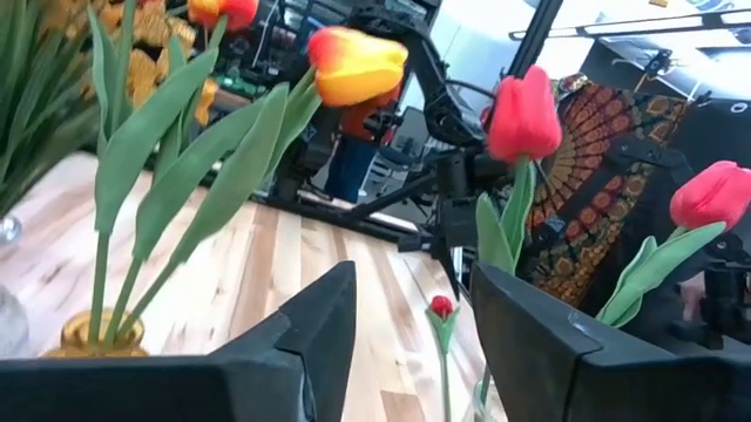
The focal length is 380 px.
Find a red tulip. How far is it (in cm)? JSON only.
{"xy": [525, 127], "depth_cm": 17.1}
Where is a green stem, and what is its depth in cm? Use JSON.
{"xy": [136, 263], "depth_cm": 19.0}
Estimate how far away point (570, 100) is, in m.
2.721
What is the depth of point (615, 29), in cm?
324.0
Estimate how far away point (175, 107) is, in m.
0.183
